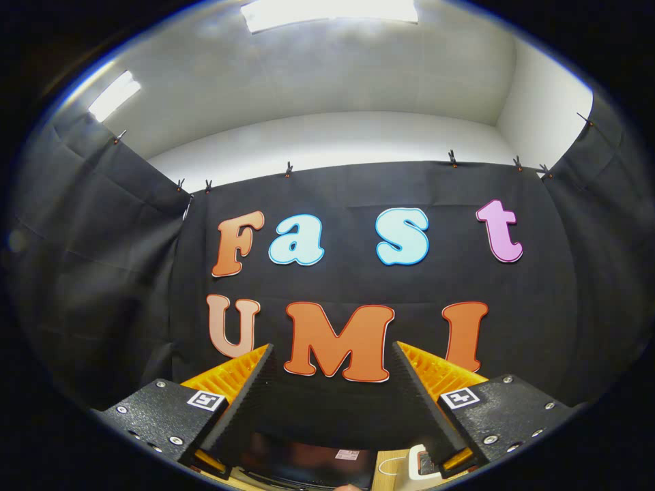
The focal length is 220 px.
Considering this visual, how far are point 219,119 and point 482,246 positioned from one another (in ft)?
9.189

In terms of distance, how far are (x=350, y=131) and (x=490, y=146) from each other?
5.245 ft

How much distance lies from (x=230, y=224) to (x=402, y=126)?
2129 mm

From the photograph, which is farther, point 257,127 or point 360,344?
point 257,127

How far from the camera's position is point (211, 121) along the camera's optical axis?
77.61 inches

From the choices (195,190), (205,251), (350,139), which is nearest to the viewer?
(205,251)

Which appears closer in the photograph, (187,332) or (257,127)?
(187,332)

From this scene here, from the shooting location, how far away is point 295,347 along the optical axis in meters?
0.634

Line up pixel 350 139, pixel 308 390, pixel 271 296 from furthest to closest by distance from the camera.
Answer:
pixel 350 139, pixel 271 296, pixel 308 390

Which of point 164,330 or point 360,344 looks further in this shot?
point 164,330

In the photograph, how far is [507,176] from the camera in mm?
748

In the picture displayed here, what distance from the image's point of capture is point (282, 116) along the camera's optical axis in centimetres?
214.9

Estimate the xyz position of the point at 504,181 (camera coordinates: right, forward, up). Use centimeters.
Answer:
(79.9, 74.1, 34.6)

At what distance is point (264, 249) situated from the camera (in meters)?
0.839

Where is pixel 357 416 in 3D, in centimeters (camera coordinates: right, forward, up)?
(8.7, 48.7, -60.0)

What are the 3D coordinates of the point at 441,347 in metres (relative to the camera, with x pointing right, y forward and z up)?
(0.326, 0.520, -0.334)

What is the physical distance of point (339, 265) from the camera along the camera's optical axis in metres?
0.725

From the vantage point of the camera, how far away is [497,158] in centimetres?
168.5

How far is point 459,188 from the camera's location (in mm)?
772

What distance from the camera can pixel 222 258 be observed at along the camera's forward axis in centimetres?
88.0

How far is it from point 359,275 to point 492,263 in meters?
0.464

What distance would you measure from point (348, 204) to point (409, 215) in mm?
231

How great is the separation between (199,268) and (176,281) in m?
0.167
